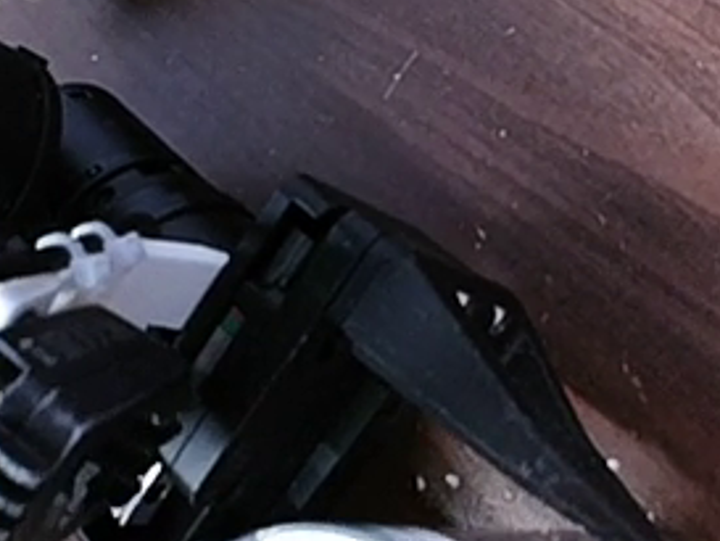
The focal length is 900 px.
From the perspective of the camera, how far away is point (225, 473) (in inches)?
7.17

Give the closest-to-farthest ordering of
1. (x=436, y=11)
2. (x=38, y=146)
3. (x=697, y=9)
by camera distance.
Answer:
1. (x=38, y=146)
2. (x=697, y=9)
3. (x=436, y=11)

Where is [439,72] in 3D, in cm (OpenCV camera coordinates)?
(2.5, -6.2, 27.4)

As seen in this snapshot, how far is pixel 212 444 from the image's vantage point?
17.9cm

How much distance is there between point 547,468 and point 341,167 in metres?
0.15

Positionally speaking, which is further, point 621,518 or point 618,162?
point 618,162

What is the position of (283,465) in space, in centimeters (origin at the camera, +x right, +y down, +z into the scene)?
(-1.8, 4.5, 20.3)

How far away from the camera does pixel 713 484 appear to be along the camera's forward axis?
0.20 metres

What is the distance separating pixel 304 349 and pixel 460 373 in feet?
0.10

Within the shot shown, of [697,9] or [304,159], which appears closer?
[697,9]

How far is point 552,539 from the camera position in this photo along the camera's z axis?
0.533ft

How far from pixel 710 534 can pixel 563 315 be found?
0.226ft

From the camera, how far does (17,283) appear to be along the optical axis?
0.425 ft

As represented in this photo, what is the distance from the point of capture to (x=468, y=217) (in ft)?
0.84

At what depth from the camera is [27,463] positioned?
0.350 ft

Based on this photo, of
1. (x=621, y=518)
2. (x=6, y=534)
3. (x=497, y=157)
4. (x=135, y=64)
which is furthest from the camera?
(x=135, y=64)

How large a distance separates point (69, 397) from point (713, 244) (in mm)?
162

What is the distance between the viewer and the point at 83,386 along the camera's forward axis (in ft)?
0.39

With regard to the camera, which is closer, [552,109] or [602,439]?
[602,439]

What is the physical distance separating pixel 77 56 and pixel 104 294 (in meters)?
0.28

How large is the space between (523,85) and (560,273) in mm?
59

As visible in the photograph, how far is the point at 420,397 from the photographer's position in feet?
0.55

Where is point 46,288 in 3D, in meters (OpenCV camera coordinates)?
(-0.049, 0.003, 0.134)
